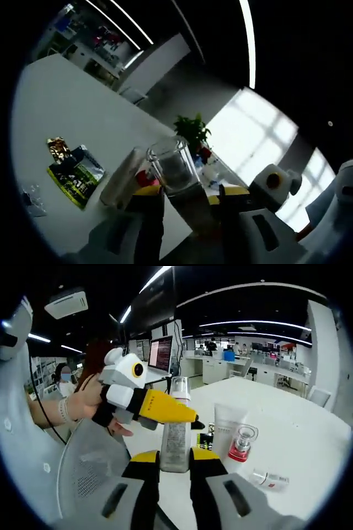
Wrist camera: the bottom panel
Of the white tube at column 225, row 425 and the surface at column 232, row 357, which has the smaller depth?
The white tube at column 225, row 425

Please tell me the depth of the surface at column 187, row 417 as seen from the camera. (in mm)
104 mm

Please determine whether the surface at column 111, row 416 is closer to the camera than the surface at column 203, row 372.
Yes

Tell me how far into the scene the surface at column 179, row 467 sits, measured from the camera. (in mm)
92 mm

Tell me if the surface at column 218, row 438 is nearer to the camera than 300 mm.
Yes

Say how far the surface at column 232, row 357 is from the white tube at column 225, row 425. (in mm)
2987 mm

